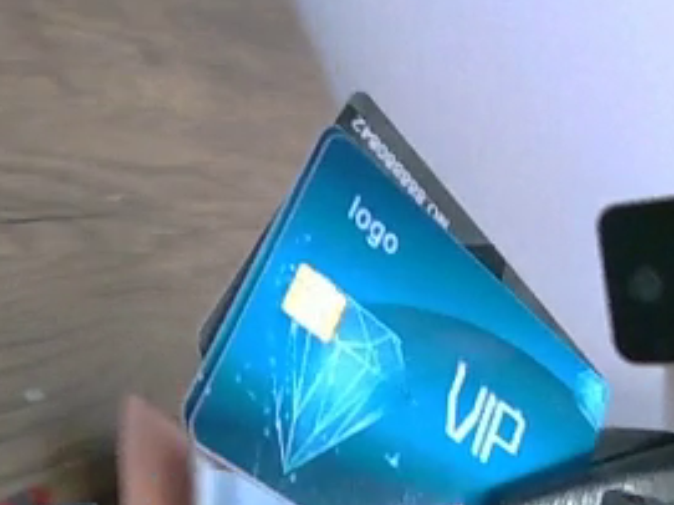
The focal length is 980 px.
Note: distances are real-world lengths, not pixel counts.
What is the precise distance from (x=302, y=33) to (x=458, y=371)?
2.192 ft

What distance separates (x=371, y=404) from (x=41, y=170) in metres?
0.34

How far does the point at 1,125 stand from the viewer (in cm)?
44.0

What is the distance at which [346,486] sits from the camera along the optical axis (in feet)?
0.49

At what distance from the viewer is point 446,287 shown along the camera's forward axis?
0.542ft

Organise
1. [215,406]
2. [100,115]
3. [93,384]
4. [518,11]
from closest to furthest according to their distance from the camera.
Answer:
1. [215,406]
2. [93,384]
3. [100,115]
4. [518,11]

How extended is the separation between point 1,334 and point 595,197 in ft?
1.71

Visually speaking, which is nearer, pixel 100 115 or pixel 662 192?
pixel 100 115

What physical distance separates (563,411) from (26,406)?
26.2cm

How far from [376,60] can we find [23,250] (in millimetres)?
491

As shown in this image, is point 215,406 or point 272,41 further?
point 272,41

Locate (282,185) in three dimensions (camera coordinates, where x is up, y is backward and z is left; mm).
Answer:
(46, -660, 37)

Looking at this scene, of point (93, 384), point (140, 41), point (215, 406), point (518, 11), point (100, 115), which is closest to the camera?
point (215, 406)

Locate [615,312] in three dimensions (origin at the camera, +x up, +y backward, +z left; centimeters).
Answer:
(-1.5, -25.1, -7.2)

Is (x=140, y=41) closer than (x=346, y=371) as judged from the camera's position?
No

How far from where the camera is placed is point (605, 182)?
2.541 feet

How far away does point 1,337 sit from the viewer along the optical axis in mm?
390

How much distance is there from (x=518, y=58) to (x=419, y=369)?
0.68 metres

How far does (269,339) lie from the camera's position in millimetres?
142

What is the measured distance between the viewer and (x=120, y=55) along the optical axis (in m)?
0.55

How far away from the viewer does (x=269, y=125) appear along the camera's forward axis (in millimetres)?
679

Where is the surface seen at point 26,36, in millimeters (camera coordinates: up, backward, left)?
(108, -481, 155)

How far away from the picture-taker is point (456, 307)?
0.17m
